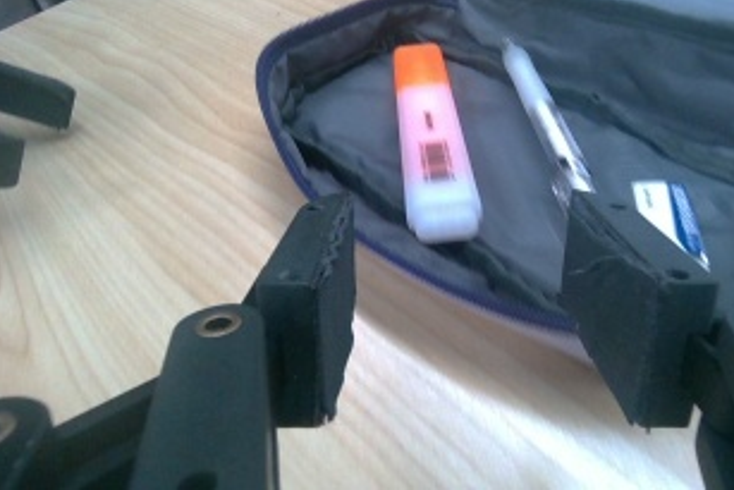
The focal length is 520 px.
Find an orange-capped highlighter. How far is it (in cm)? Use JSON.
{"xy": [441, 190], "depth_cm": 17.7}
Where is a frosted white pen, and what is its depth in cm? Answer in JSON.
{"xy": [522, 75], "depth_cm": 22.4}
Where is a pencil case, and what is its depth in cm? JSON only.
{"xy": [692, 65], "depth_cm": 20.1}
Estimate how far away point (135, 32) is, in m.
0.349
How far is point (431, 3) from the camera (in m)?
0.271
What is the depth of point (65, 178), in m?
0.255
